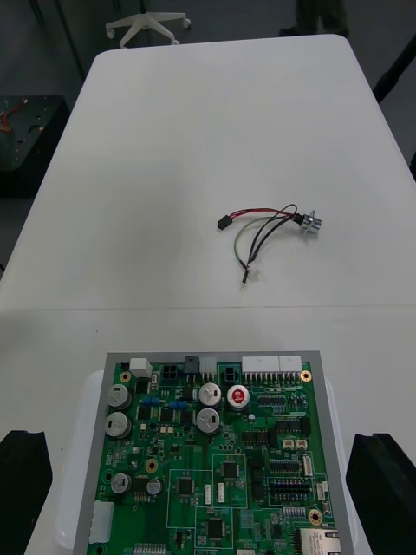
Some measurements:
<question>Give the depth of the spot at pixel (161, 368) relative to the camera.
A) 64.9 centimeters
B) 29.8 centimeters</question>
<answer>B</answer>
<question>How much is the distance from the spot at pixel (338, 494) to the spot at pixel (159, 442)?
A) 7.9 centimeters
B) 13.6 centimeters
C) 40.0 centimeters
D) 23.3 centimeters</question>
<answer>B</answer>
<question>depth of the harness at pixel (264, 227)
A) 57.7 centimeters
B) 30.2 centimeters
C) 109.9 centimeters</question>
<answer>A</answer>
<question>Out of the spot at pixel (323, 339) and the spot at pixel (159, 442), which is closer in?
A) the spot at pixel (323, 339)
B) the spot at pixel (159, 442)</question>
<answer>B</answer>
<question>how far is the board at pixel (216, 459) from the spot at pixel (338, 284) in real life
A) 19.7 centimeters
B) 99.7 centimeters
C) 33.9 centimeters
D) 58.1 centimeters</question>
<answer>C</answer>
<question>Along the viewing direction, how far away is the spot at pixel (78, 186)?
A) 296.7 centimeters
B) 141.1 centimeters
C) 623.7 centimeters
D) 67.1 centimeters</question>
<answer>D</answer>
<question>Find the depth of the board at pixel (216, 459).
A) 90.6 centimeters
B) 26.1 centimeters
C) 48.6 centimeters</question>
<answer>B</answer>
<question>how far away is the spot at pixel (338, 494) from the camera in this shot
A) 10.9 centimeters
B) 23.8 centimeters</question>
<answer>B</answer>
